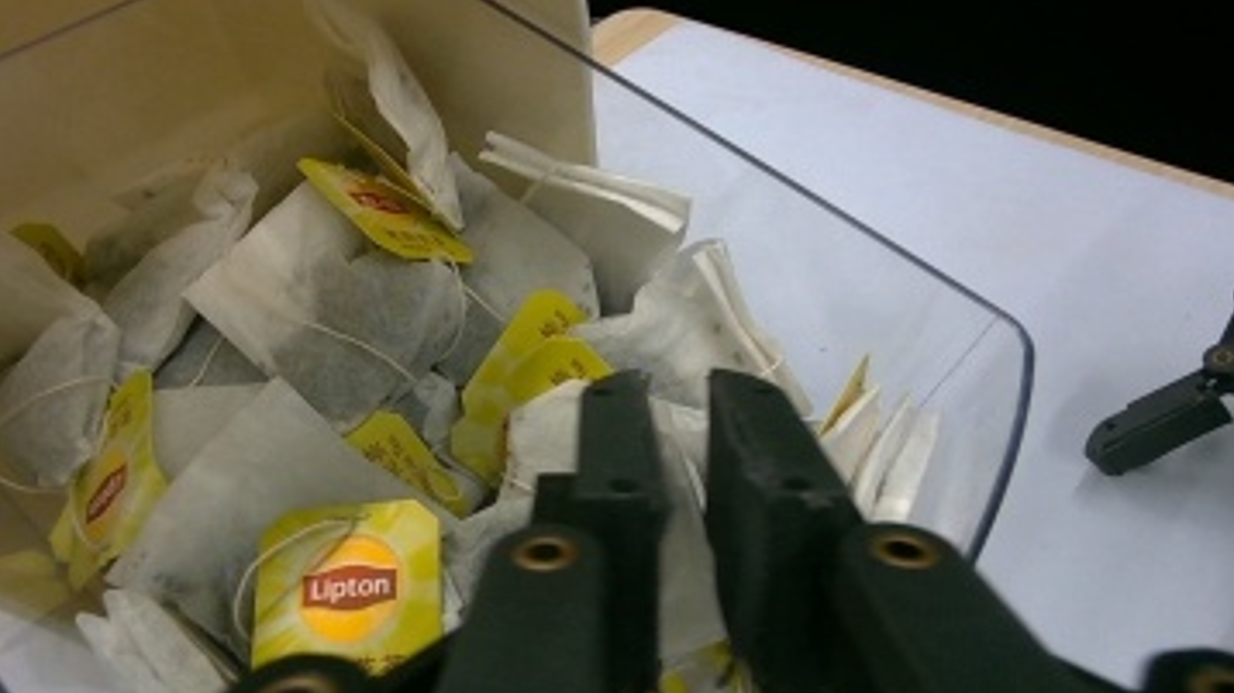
the tea bag near column 336, row 312 tip-to-tip length: 1.7 in
point-to-point distance the tea bag near column 336, row 312–the bin near column 36, row 136: 2.7 in
the tea bag near column 336, row 312 width estimate: 1.2 in
the tea bag near column 336, row 312 depth estimate: 5.3 in
the bin camera range: 5.5 in
